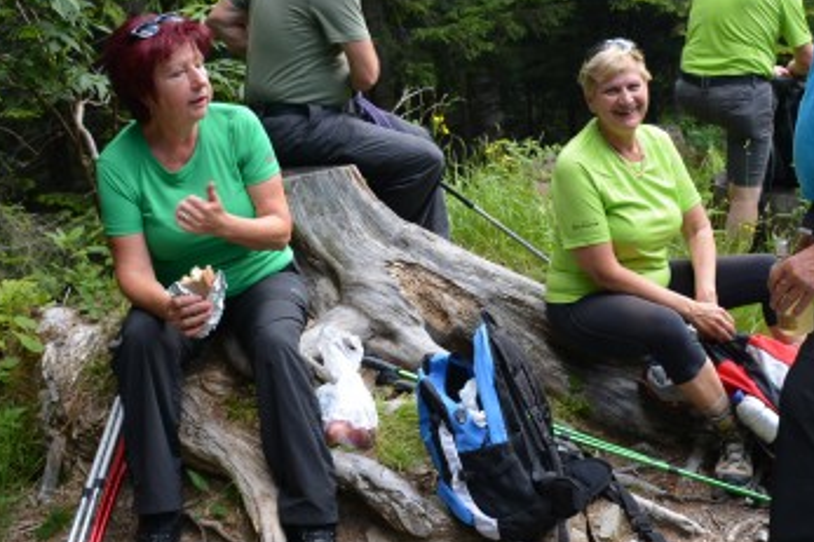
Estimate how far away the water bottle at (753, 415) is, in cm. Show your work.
Edge pixels: (734, 397), (776, 434)
Physical size ≈ 21.4 cm
Apparent size = √((776 − 734)² + (434 − 397)²) = 56 px
Focal length ≈ 1140 px
Distance = focal length × physical size ÷ apparent size = 1140 × 21.4 ÷ 56 = 435.6 cm
